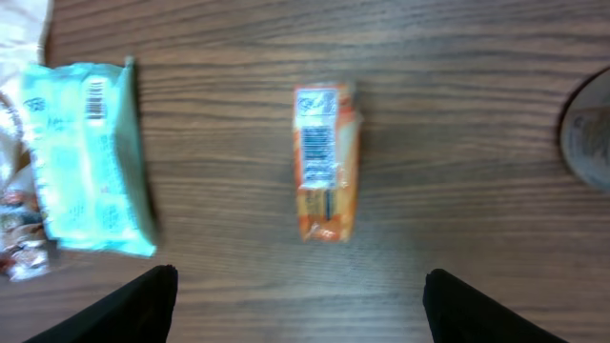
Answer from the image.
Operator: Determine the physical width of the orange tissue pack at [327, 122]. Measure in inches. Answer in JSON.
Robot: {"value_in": 1.1}
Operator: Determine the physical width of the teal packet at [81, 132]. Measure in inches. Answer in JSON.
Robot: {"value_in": 2.7}
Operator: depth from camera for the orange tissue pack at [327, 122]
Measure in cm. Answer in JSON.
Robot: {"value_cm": 13.2}
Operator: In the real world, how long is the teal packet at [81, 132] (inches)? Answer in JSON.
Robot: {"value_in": 5.0}
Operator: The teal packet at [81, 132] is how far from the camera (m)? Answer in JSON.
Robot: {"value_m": 0.198}
